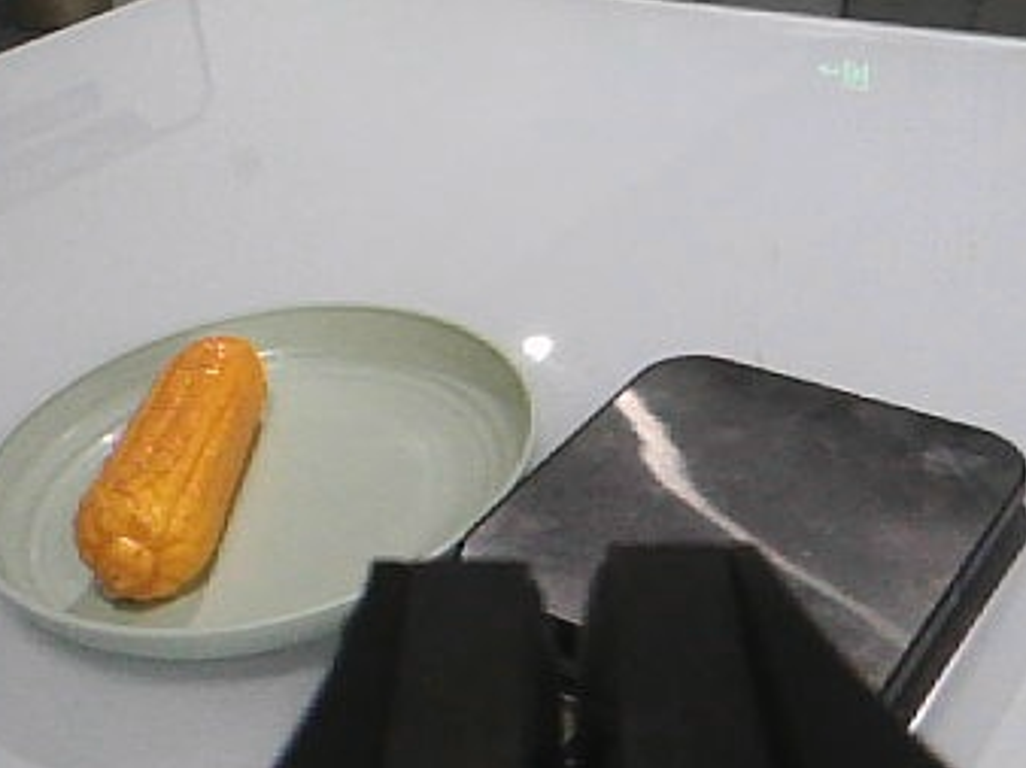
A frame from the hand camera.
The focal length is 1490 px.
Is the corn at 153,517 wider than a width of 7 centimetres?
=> no
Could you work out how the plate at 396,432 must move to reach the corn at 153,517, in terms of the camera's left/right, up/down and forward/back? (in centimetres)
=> 6.9 to the left, 1.6 down and 9.0 back
